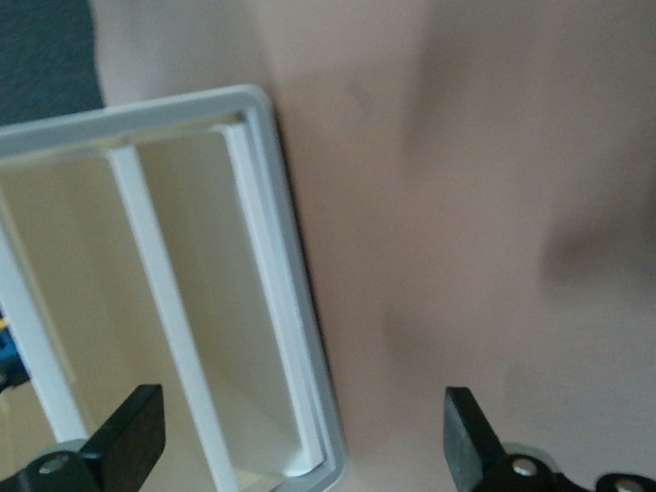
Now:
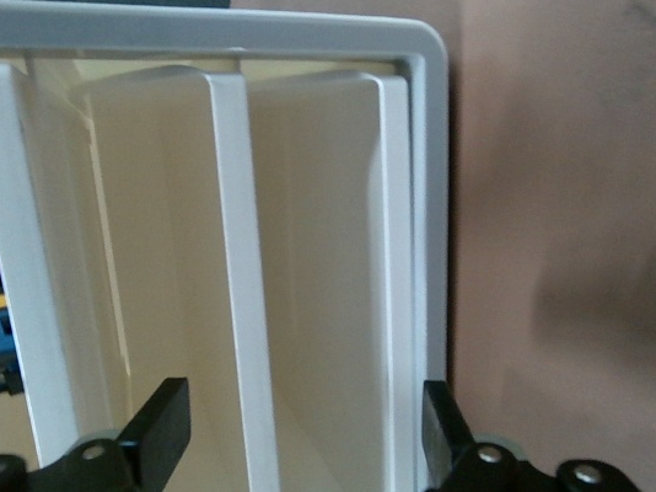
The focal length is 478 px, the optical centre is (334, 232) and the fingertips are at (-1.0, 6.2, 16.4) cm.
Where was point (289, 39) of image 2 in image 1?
[158, 119]
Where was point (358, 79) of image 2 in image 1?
[211, 131]
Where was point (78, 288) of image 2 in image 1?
[48, 314]
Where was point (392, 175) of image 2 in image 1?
[250, 191]
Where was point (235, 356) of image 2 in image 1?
[170, 346]
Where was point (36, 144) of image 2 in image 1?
[4, 221]
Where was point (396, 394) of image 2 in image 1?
[282, 327]
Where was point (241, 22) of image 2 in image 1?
[123, 115]
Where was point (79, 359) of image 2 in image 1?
[64, 364]
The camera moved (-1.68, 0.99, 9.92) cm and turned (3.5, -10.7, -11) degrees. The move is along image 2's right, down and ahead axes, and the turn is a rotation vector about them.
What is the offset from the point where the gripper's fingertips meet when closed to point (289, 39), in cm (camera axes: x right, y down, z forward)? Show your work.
In image 1: (158, 119)
Lens distortion: small
Without the rotation = (158, 119) rotated by (-3.5, 10.7, 11) degrees = (275, 132)
Parallax in y = 132 - 39 = 93 px
Pixels from centre = 132 - 232 = -100 px
Depth = (focal length * move down - pixels from centre * move ahead) / parallax = (478 * 0.99 - (-100) * 9.92) / 93 = (473.22 - (-992)) / 93 = 1465.22 / 93 = 15.8 cm
Right of the camera = (x - centre x) * depth / focal length = (289 - 334) * 15.8 / 478 = -1.5 cm
Down from the camera = (y - centre y) * depth / focal length = (39 - 232) * 15.8 / 478 = -6.4 cm
From the fingertips = (right, down, depth) - fingertips = (-1.5, -6.4, 15.8) - (-1.0, 6.2, 16.4) = (-0.5, -12.6, -0.6) cm
Between the fingers? no
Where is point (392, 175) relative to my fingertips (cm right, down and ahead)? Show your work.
In image 1: (250, 191)
Lens distortion: small
Without the rotation = (250, 191) rotated by (-3.5, 10.7, 11) degrees = (346, 214)
Parallax in x = 346 - 392 = -46 px
Pixels from centre = 346 - 334 = 12 px
Depth = (focal length * move right - pixels from centre * move ahead) / parallax = (478 * (-1.68) - 12 * 9.92) / (-46) = (-803.04 - 119.04) / (-46) = -922.08 / (-46) = 20.0 cm
Right of the camera = (x - centre x) * depth / focal length = (392 - 334) * 20.0 / 478 = 2.4 cm
Down from the camera = (y - centre y) * depth / focal length = (175 - 232) * 20.0 / 478 = -2.4 cm
From the fingertips = (right, down, depth) - fingertips = (2.4, -2.4, 20.0) - (-1.0, 6.2, 16.4) = (3.4, -8.6, 3.6) cm
Between the fingers? no
